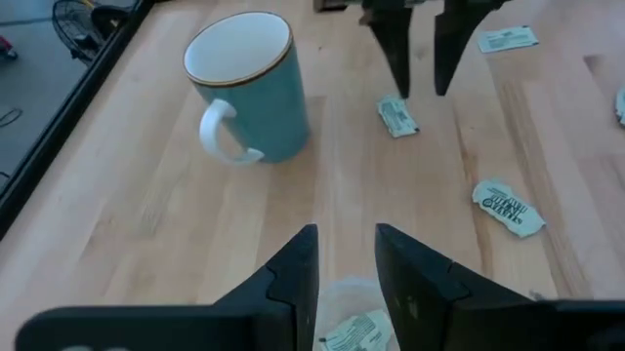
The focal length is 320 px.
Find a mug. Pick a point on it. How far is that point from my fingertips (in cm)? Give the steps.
Where the fingertips would meet: at (344, 234), depth ≈ 11.0 cm
Mug: at (249, 89), depth ≈ 24.2 cm
Ahead = object depth - fingertip depth = 24.2 - 11.0 = 13.2 cm
Right of the fingertips ≈ -6.0 cm
Down from the fingertips ≈ -8.8 cm
Total distance = √(ahead² + right² + down²) = √(13.2² + (-6.0)² + (-8.8)²) = 17.0 cm
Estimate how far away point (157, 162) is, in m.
0.37
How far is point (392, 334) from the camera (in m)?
0.22
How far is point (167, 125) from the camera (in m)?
0.40
